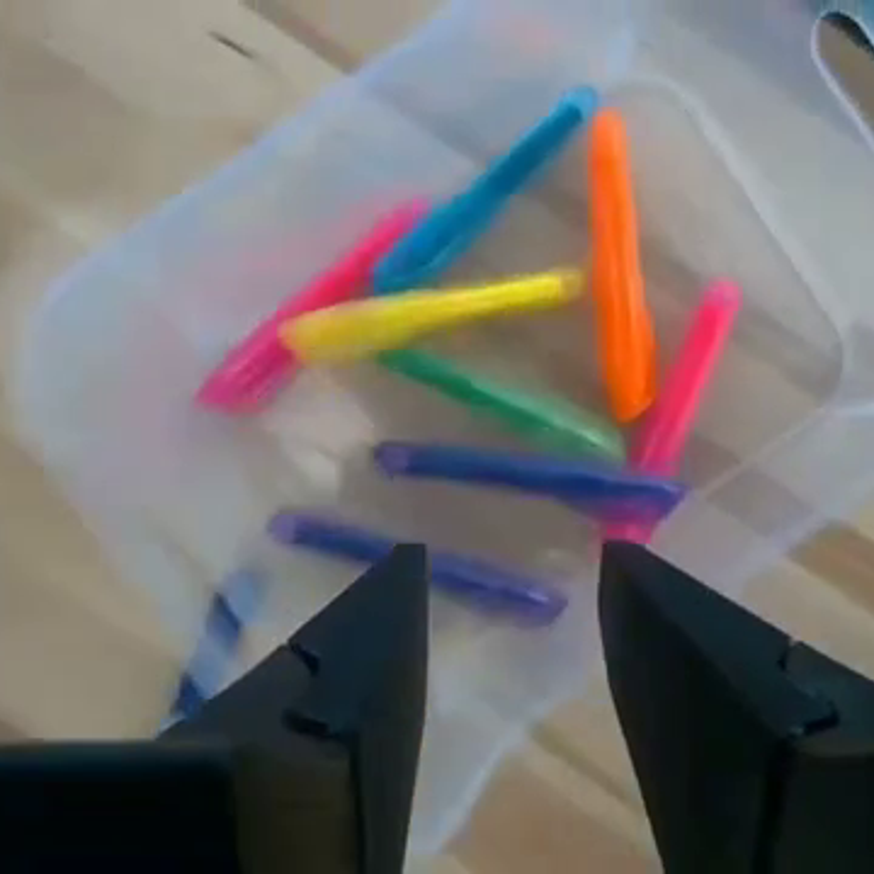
After a quarter turn clockwise, is the blue marker located at 622,496 above or below the yellow marker located at 370,326?
A: above B: below
Answer: B: below
With left and right reversed by mistake, which of the blue marker located at 622,496 or the blue-capped plastic marker pen located at 457,222 would be picked as 'the one on the left'?
A: the blue marker B: the blue-capped plastic marker pen
Answer: A: the blue marker
